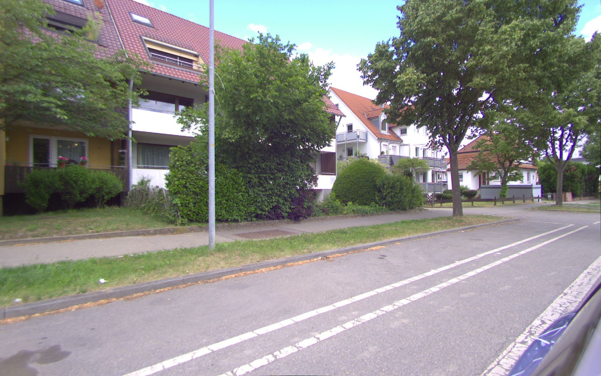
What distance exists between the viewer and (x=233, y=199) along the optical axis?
32.5 feet

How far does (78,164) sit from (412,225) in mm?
13686

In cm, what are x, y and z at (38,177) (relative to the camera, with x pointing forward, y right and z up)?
(1130, -936, 26)

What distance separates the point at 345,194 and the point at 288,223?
6.12 meters

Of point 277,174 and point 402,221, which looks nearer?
point 277,174

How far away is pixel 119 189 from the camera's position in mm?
13463

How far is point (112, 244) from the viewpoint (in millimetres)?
7036

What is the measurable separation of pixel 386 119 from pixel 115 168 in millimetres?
12906

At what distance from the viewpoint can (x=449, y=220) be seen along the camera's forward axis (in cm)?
1257

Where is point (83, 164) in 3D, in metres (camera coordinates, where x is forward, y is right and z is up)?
(15.10, -10.33, 0.92)

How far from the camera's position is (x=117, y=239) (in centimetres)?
754

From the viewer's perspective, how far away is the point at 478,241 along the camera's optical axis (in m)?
8.70

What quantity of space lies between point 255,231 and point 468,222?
328 inches

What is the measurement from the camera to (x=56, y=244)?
6773 millimetres

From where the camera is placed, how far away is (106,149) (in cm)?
1542

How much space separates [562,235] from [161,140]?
1797 centimetres

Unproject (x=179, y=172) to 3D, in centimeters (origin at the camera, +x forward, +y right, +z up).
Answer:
(890, -336, 32)

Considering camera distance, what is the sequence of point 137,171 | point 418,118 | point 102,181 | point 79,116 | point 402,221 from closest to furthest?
point 79,116, point 402,221, point 102,181, point 137,171, point 418,118

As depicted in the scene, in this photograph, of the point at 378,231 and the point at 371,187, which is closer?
the point at 378,231

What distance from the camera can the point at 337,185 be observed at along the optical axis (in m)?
17.2

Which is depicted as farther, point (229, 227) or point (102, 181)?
point (102, 181)

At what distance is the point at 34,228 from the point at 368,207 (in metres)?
12.1

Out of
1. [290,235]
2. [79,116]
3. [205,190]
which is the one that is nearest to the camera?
[290,235]
